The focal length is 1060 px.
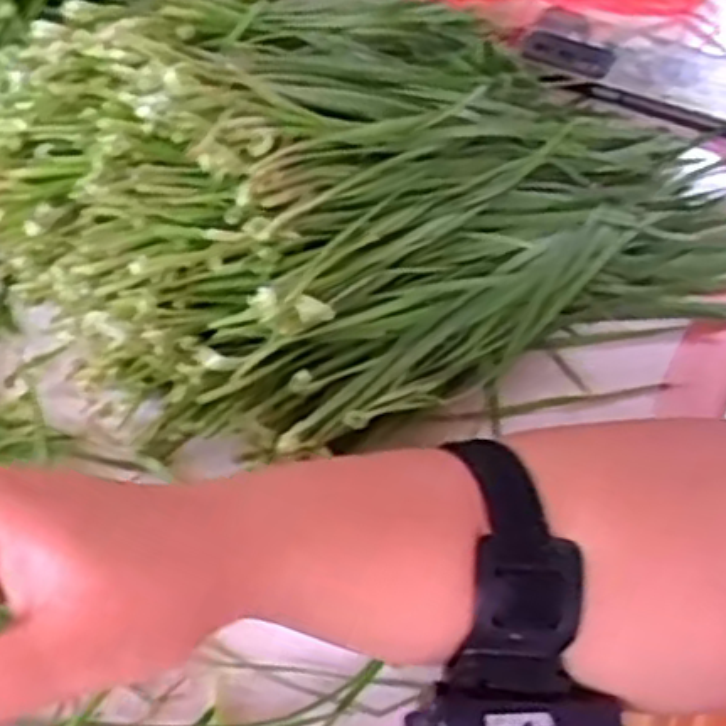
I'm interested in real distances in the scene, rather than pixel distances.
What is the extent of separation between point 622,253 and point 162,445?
262 millimetres

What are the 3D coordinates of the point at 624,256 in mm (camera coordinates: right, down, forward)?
(136, -55, 565)

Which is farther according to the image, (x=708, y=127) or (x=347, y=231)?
(x=708, y=127)

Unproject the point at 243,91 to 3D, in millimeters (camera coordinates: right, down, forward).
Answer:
(-47, -107, 416)

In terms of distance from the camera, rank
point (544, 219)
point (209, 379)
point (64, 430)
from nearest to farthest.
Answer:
point (209, 379) < point (64, 430) < point (544, 219)

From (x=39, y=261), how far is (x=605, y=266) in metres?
0.28

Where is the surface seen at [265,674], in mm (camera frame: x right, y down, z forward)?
(-37, 119, 403)

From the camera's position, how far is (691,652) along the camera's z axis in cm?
37.5

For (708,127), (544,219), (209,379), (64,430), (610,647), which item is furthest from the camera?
(708,127)

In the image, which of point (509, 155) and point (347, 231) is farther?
point (509, 155)

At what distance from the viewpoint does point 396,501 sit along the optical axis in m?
0.36

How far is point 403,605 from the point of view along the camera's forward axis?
350mm

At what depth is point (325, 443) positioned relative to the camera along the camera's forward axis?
1.449ft

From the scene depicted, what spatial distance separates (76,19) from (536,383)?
10.75 inches

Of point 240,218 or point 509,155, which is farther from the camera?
point 509,155

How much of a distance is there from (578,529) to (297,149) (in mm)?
189

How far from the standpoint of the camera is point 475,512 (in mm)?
364

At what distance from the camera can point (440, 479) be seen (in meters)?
0.37

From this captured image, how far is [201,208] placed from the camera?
451 mm

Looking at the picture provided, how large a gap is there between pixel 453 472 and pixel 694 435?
0.319 ft

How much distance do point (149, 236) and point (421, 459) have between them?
0.15m

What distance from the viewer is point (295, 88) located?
0.45 meters

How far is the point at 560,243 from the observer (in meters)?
0.53
